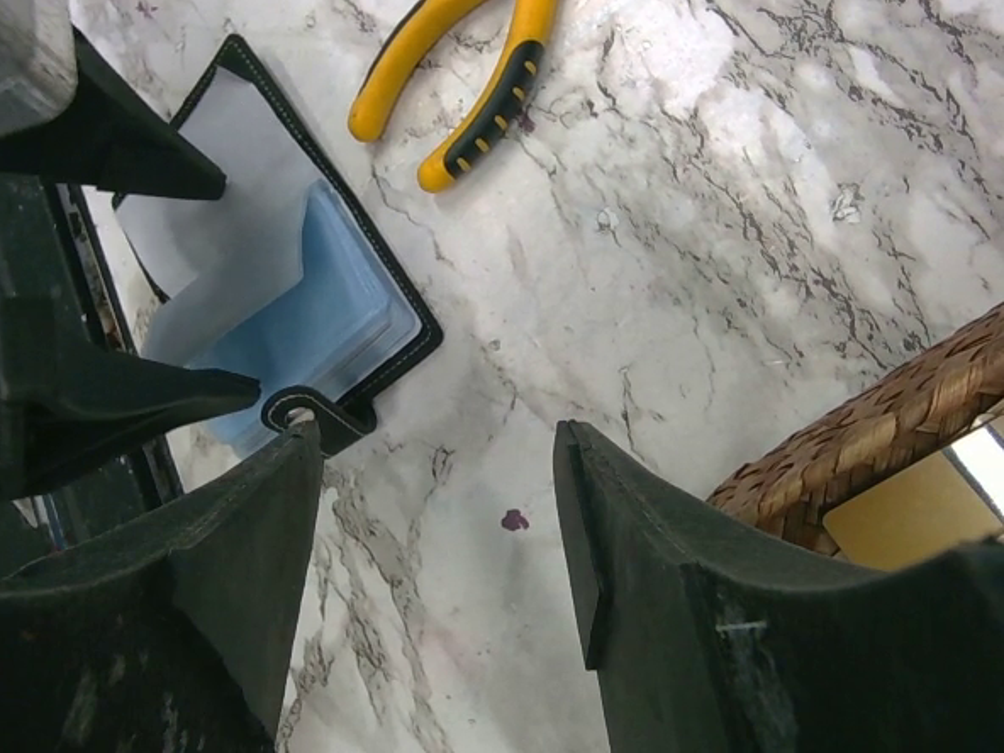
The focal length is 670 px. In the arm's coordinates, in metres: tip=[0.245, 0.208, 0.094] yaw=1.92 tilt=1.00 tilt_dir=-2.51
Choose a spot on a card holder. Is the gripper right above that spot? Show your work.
Card holder: at (346, 421)
Spot straight below the gripper: (549, 424)
Error right in the image ~ -0.066 m
Error up in the image ~ 0.002 m
Image right, in the arm's axes = (cos(yaw), sin(yaw)) = (cos(1.92), sin(1.92)) = (-0.342, 0.940)
Image up, in the arm's axes = (-sin(yaw), cos(yaw)) = (-0.940, -0.342)
Move = error right * image right + error up * image up = -0.066 * (-0.342, 0.940) + 0.002 * (-0.940, -0.342) = (0.021, -0.063) m
New position = tip + move = (0.245, 0.208) + (0.021, -0.063) = (0.266, 0.145) m
Length of the move = sqrt(0.021**2 + (-0.063)**2) = 0.066 m
Lined up (within 0.02 m)? 0.066 >= 0.02, so no
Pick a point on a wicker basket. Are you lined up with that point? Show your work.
Wicker basket: at (930, 397)
Spot straight below the gripper: (549, 424)
Error right in the image ~ 0.094 m
Error up in the image ~ 0.007 m
Image right, in the arm's axes = (cos(yaw), sin(yaw)) = (cos(1.92), sin(1.92)) = (-0.342, 0.940)
Image up, in the arm's axes = (-sin(yaw), cos(yaw)) = (-0.940, -0.342)
Move = error right * image right + error up * image up = 0.094 * (-0.342, 0.940) + 0.007 * (-0.940, -0.342) = (-0.039, 0.086) m
New position = tip + move = (0.245, 0.208) + (-0.039, 0.086) = (0.206, 0.294) m
Length of the move = sqrt((-0.039)**2 + 0.086**2) = 0.094 m
Lined up (within 0.02 m)? 0.094 >= 0.02, so no
